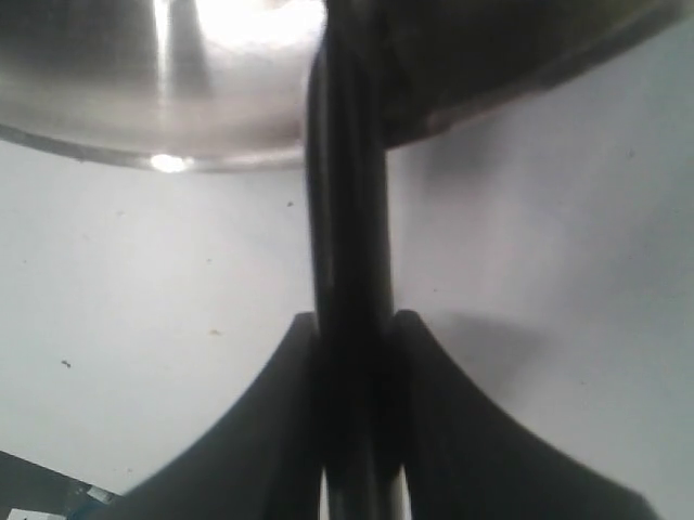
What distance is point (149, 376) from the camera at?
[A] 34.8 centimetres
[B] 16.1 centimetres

B

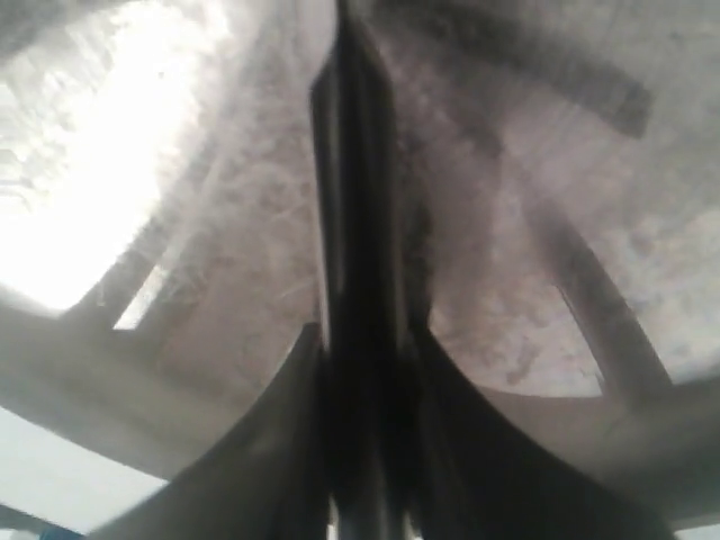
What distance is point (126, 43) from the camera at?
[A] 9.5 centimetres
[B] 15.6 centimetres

A

